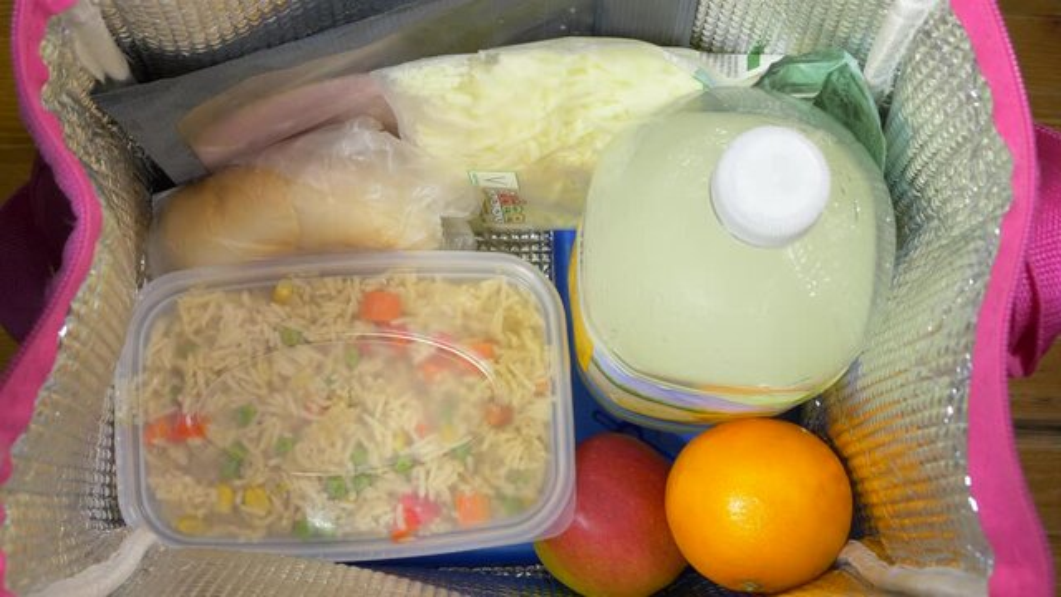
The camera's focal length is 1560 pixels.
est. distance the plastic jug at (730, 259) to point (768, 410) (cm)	7.4
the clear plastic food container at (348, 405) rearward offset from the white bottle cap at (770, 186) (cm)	12.4
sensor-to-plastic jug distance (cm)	54.6
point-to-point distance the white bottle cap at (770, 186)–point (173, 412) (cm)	25.7
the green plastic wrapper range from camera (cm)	59.3
